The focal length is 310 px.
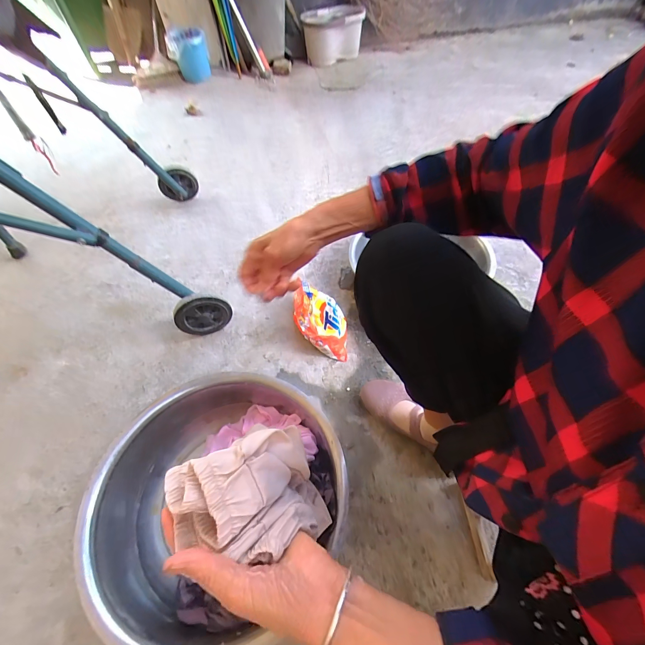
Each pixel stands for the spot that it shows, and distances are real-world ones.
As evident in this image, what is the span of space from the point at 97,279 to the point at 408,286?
3.342 ft

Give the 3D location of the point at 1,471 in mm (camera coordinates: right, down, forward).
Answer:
(-635, 295, 613)

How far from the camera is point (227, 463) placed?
0.917ft

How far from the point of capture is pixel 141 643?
0.368 m

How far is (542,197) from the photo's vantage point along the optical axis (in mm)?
263

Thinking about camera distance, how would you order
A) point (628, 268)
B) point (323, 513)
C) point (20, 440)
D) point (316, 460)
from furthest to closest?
point (20, 440) → point (316, 460) → point (323, 513) → point (628, 268)

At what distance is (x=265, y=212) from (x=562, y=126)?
1068mm

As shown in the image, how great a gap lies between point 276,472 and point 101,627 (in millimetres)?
319

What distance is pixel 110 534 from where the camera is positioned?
44.7 cm

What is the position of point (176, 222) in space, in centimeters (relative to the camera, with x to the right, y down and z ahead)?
(-54.9, -37.4, 116.4)

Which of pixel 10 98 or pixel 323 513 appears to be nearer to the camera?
pixel 323 513

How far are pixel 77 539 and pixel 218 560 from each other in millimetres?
345

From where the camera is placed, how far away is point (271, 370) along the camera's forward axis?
2.416 ft

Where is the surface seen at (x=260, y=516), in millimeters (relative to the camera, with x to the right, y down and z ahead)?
(-56, 174, 278)

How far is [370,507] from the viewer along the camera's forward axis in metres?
0.574

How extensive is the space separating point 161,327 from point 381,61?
235.8 cm

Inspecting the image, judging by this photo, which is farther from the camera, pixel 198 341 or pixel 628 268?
pixel 198 341

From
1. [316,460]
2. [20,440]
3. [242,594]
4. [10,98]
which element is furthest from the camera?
[10,98]

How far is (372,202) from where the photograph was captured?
0.387 metres

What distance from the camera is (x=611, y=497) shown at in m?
0.174

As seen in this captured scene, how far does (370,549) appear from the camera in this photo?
21.04 inches

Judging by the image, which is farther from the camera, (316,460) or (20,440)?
(20,440)

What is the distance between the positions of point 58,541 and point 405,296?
71.2cm
